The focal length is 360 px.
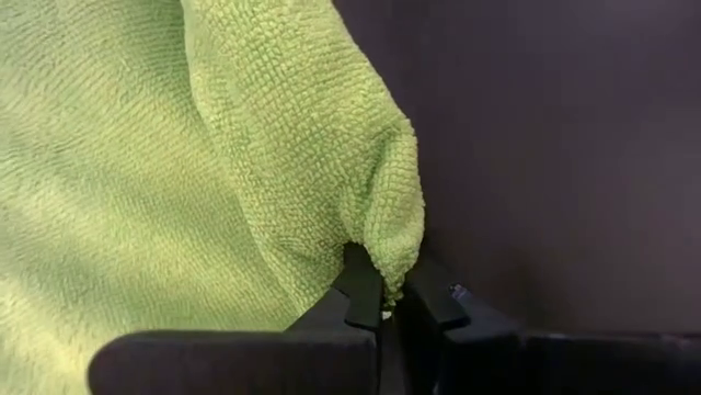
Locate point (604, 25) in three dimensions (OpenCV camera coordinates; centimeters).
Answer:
(9.8, -6.8, 13.6)

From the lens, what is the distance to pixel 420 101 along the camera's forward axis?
13.9 cm

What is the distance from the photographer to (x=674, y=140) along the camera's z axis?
0.131 metres

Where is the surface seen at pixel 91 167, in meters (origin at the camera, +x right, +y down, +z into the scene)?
(-0.109, -0.014, 0.147)

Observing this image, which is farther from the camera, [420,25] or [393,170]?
[420,25]

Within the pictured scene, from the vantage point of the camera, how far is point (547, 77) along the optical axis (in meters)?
0.137

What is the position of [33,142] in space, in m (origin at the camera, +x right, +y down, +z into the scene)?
(-0.134, -0.025, 0.146)

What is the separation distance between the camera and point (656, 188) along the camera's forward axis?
5.13 inches

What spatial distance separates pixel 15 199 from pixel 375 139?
0.147 meters

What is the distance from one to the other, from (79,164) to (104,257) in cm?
4.2

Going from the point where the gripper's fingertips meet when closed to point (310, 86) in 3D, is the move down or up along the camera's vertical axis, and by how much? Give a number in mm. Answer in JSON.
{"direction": "up", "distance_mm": 54}

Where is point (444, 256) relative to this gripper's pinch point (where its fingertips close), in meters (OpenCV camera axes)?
(0.023, 0.001, 0.021)

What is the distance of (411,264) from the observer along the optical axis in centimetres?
8.6

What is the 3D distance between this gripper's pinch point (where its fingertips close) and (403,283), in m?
0.024

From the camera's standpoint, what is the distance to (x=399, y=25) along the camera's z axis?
0.144 metres

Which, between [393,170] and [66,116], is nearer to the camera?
[393,170]

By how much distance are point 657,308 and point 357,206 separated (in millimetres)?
115

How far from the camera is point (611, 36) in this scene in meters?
0.136

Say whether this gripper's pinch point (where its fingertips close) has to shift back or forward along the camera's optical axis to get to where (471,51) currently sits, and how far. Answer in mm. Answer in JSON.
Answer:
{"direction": "forward", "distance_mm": 30}

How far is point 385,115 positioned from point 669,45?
11.8 cm

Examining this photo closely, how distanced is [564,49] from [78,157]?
0.203 metres

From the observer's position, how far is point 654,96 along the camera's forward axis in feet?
0.436

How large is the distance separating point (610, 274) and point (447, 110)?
85 millimetres

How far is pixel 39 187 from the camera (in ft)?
0.472
